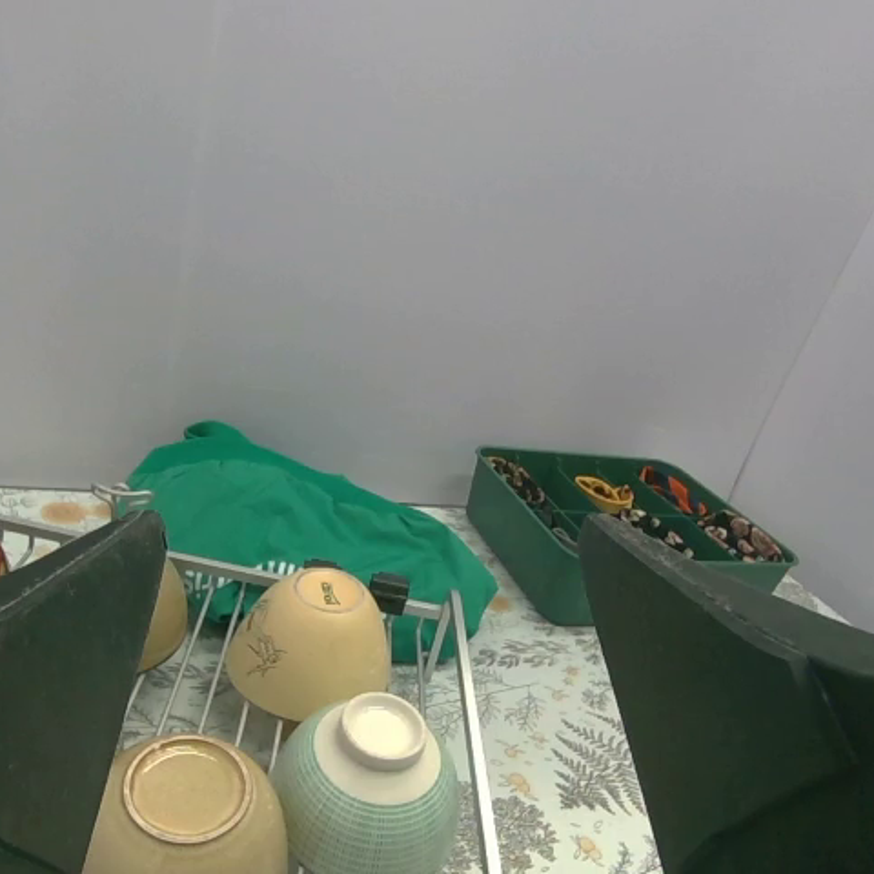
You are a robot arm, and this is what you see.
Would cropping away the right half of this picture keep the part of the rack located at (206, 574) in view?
yes

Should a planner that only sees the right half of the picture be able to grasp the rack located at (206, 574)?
no

